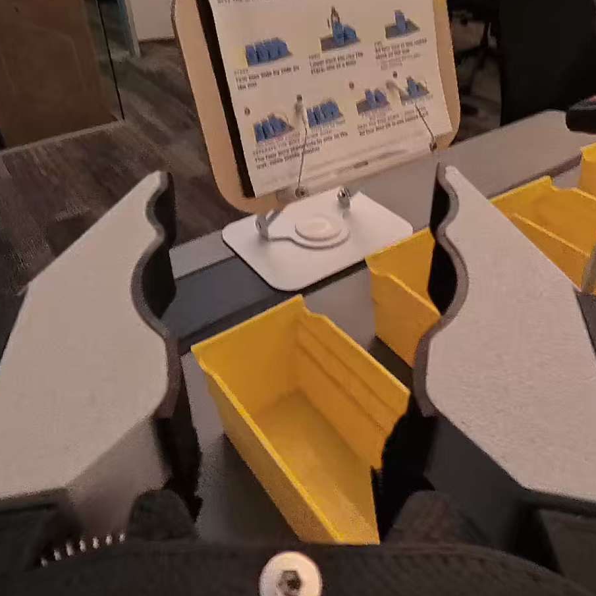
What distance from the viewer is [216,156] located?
0.49m

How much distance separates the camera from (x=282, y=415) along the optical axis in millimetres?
498

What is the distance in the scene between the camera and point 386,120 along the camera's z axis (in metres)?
0.58

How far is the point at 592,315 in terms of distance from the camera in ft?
0.28

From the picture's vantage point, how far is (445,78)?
2.001ft

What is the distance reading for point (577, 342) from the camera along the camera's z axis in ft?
0.27

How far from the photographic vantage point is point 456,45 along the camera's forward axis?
139.73 inches

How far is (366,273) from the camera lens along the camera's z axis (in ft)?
2.13

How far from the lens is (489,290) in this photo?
9.1cm

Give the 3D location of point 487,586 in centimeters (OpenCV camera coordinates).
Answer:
(1.8, 2.6, 5.5)
